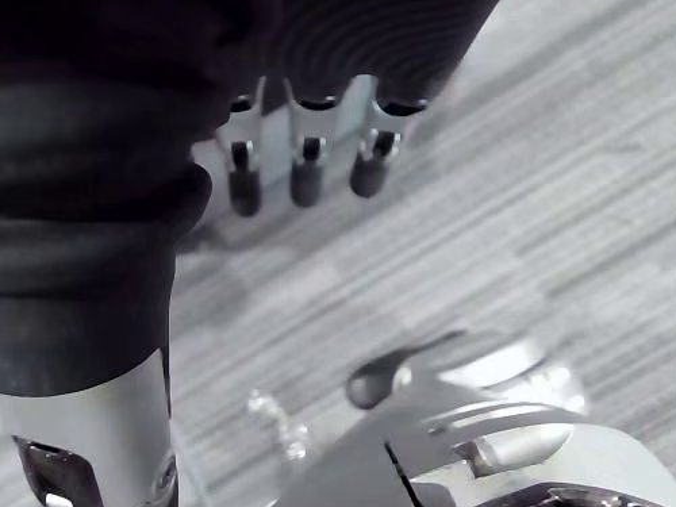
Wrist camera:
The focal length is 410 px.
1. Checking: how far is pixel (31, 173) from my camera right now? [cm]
6.3 cm
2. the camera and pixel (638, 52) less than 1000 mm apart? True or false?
True
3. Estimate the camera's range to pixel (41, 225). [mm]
72 mm
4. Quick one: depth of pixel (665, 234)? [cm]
52.5 cm
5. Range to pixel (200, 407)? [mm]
567 mm
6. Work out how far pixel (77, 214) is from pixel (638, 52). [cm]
71.0 cm
